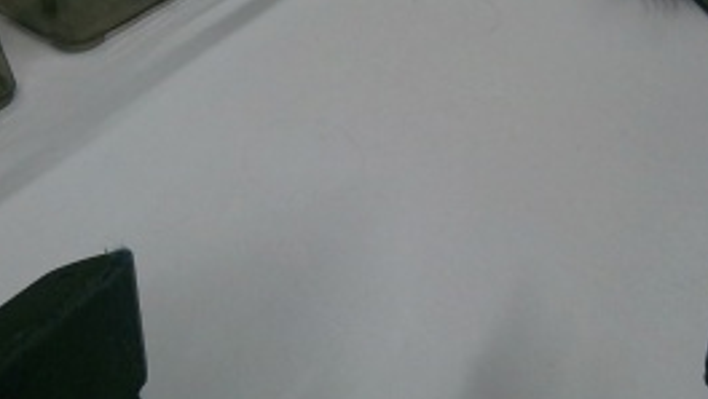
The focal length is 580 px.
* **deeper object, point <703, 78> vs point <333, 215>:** point <703, 78>
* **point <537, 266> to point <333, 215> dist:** 6cm
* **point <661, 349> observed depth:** 16cm
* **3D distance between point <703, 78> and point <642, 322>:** 15cm
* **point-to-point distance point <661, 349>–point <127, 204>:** 16cm
